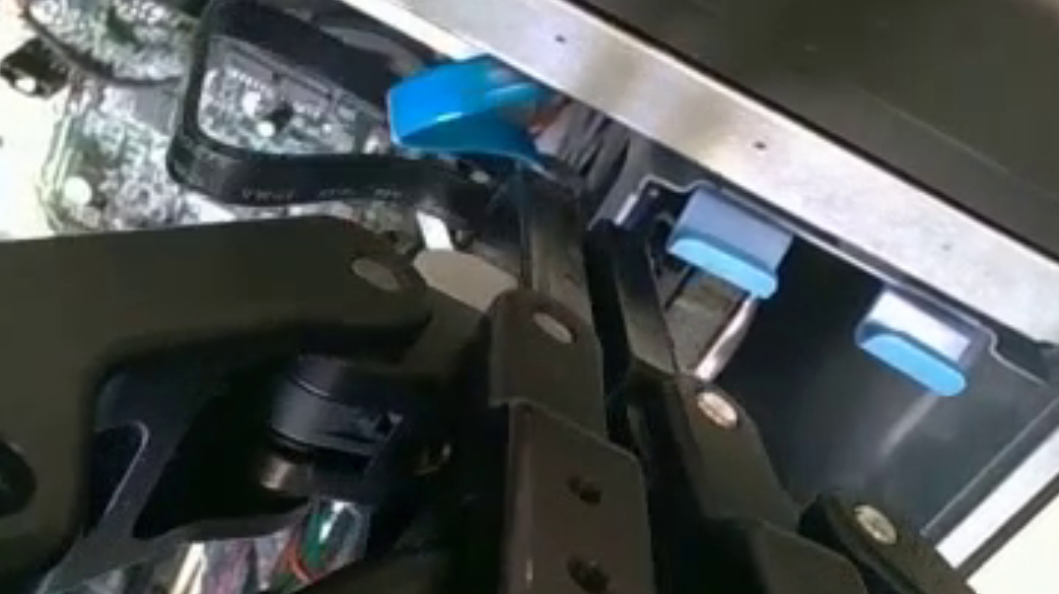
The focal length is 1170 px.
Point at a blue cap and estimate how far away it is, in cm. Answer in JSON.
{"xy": [468, 113], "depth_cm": 15.6}
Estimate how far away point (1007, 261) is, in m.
0.15
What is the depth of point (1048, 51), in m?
0.14
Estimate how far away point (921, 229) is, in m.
0.15
